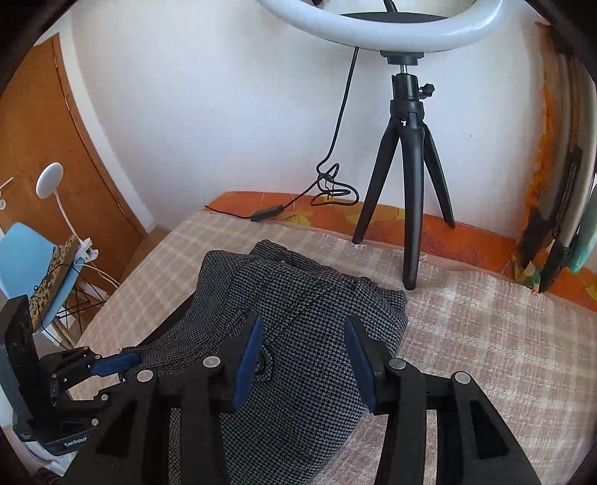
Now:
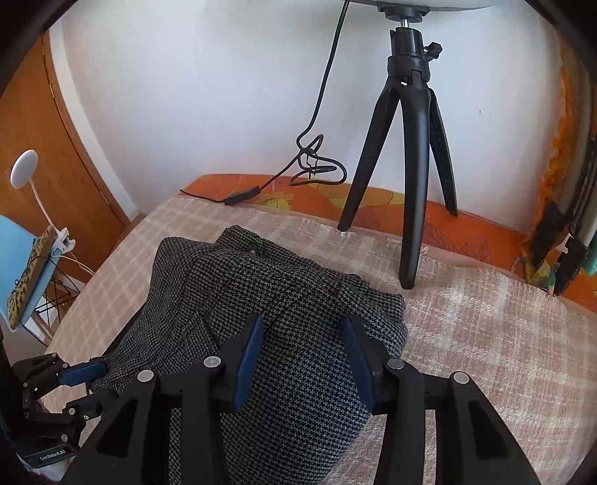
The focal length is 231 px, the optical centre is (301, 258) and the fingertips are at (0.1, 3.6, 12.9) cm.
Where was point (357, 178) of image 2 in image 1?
[367, 199]
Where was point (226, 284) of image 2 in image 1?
[265, 285]
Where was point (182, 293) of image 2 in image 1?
[227, 296]
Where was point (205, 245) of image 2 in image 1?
[245, 256]
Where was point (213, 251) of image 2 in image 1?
[253, 261]
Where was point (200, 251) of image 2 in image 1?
[242, 261]
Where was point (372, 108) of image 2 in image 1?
[378, 143]
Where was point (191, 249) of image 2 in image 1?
[234, 259]
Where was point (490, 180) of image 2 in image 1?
[481, 194]
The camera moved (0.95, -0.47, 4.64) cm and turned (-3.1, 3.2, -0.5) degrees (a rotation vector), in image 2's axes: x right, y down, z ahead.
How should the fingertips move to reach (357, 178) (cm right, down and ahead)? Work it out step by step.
Same point in image 1: (367, 199)
Lens distortion: too large to triangulate
Depth ~ 19.0 cm
Right of the camera ~ 5.0 cm
Down from the camera ~ -7.0 cm
Offset = (right, down, depth) - fingertips = (5.0, -7.0, 19.0) - (0.1, 3.6, 12.9) = (4.9, -10.6, 6.1) cm
Between the fingers? no
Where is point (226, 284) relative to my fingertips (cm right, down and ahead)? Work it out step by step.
Same point in image 1: (265, 285)
Lens distortion: too large to triangulate
Depth ~ 13.6 cm
Right of the camera ~ -4.6 cm
Down from the camera ~ 1.6 cm
Offset = (right, down, depth) - fingertips = (-4.6, 1.6, 13.6) - (0.1, 3.6, 12.9) = (-4.7, -2.0, 0.7) cm
Between the fingers? maybe
